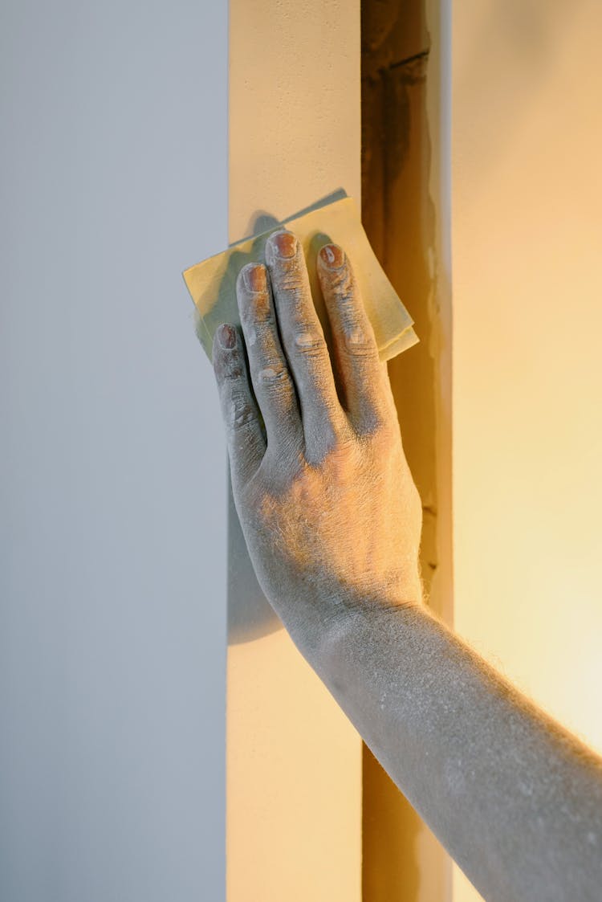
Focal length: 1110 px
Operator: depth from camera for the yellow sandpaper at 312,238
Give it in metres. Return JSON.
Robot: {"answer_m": 0.534}
